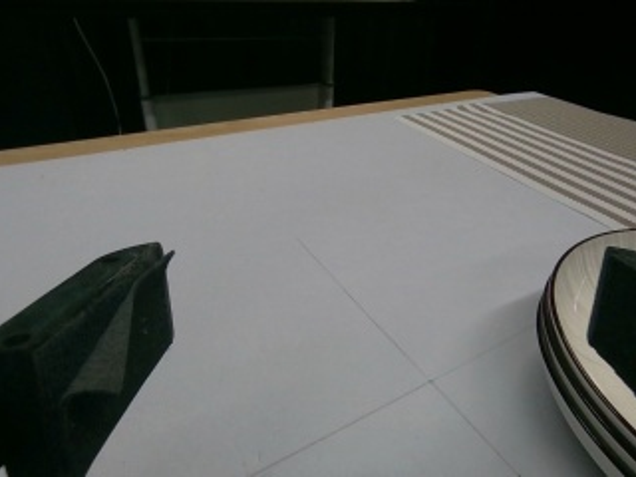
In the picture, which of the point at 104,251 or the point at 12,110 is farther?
the point at 12,110

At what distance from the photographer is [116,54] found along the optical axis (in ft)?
4.839

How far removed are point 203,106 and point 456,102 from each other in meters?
1.252

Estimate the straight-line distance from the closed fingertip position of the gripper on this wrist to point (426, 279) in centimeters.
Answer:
16.1

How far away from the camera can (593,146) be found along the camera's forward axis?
45.6 centimetres

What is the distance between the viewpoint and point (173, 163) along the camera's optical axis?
1.280 feet

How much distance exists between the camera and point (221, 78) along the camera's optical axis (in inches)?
62.67

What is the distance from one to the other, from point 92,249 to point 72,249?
0.47 inches

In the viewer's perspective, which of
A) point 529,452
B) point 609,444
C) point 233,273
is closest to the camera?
point 609,444

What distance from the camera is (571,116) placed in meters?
0.545

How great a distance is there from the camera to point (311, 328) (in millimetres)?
227

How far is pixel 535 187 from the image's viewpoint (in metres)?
0.371

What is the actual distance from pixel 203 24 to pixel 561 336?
162.5 centimetres

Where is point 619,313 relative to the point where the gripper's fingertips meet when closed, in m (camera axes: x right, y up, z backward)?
(0.043, -0.008, 0.031)

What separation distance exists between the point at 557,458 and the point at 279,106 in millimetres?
1641

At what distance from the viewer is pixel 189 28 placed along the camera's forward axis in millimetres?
1502

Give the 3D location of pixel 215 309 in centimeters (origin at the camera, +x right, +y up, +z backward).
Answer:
(-5.6, -3.8, -23.7)

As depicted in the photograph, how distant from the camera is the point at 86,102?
151.4 cm

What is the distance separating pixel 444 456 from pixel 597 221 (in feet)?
0.820

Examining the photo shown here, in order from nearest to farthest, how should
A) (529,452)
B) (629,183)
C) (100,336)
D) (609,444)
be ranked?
(100,336) < (609,444) < (529,452) < (629,183)

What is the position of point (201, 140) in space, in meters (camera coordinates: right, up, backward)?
(-0.117, 0.100, -0.440)

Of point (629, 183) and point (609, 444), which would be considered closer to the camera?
point (609, 444)

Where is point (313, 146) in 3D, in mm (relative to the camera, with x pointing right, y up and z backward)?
(-5, 93, -436)

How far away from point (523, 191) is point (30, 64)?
1.623m

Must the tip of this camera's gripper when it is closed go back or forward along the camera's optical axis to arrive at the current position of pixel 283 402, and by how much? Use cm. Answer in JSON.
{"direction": "forward", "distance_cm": 7.7}

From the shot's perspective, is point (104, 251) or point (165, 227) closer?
point (104, 251)

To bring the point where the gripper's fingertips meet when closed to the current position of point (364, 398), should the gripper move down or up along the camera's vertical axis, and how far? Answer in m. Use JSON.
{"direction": "down", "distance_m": 0.065}
